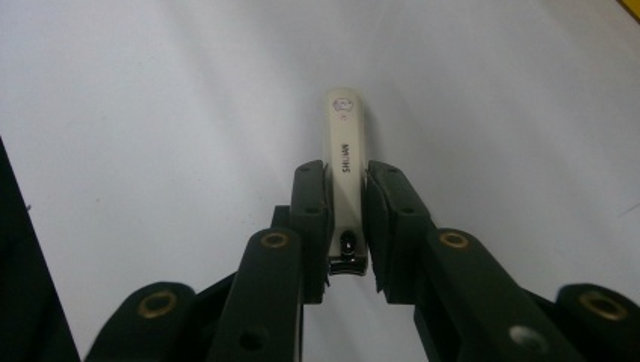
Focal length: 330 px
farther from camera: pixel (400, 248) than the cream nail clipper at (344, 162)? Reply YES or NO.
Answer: NO
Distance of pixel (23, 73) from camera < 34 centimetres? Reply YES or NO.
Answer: YES
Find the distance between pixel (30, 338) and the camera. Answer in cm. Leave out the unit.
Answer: 19.1
